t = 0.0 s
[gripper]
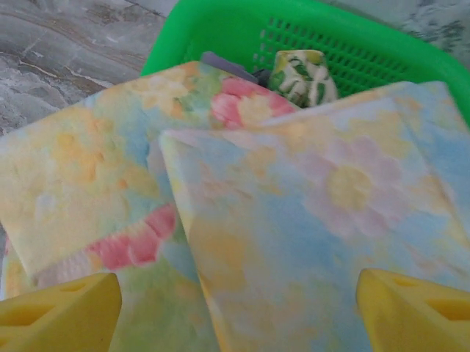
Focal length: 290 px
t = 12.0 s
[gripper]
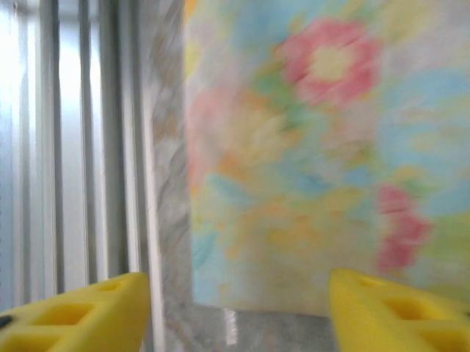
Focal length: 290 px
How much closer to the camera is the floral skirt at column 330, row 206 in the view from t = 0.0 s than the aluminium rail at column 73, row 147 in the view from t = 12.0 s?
7.1 centimetres

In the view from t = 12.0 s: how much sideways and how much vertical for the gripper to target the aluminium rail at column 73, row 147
left: 11.5 centimetres, then up: 0.6 centimetres

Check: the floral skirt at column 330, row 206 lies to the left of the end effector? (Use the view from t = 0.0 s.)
nope

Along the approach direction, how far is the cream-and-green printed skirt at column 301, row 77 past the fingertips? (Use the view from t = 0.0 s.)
about 14.8 centimetres

